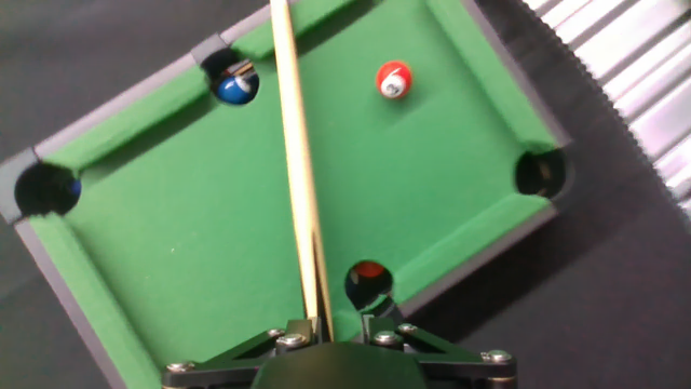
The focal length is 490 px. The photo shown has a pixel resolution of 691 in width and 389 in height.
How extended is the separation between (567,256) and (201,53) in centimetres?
32.0

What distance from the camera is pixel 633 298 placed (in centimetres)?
40.3

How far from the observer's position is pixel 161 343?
1.092 feet

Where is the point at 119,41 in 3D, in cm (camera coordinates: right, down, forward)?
(-18.0, -11.7, 38.5)

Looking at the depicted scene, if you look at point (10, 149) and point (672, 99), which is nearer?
point (10, 149)

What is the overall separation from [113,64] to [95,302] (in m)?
0.185

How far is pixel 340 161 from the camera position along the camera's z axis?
13.42 inches

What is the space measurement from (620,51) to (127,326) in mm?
429

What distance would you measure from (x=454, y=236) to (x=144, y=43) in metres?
0.280

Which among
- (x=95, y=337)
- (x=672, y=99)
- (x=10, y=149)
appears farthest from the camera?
(x=672, y=99)

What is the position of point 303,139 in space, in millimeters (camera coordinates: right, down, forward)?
(-30, -33, 321)

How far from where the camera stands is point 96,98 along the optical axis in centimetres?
38.4

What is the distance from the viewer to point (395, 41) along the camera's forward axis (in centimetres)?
34.2

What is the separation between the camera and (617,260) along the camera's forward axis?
402 mm

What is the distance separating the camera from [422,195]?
34.2 cm

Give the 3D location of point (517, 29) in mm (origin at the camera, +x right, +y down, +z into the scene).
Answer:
(138, -131, 399)

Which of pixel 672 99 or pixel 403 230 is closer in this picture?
pixel 403 230

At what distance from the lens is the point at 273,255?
337 millimetres

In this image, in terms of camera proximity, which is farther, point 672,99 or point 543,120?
point 672,99

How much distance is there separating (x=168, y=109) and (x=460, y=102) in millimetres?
199

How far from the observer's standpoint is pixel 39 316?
14.97 inches

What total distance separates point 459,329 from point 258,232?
18.3 cm

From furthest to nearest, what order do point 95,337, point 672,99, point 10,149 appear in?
point 672,99, point 10,149, point 95,337
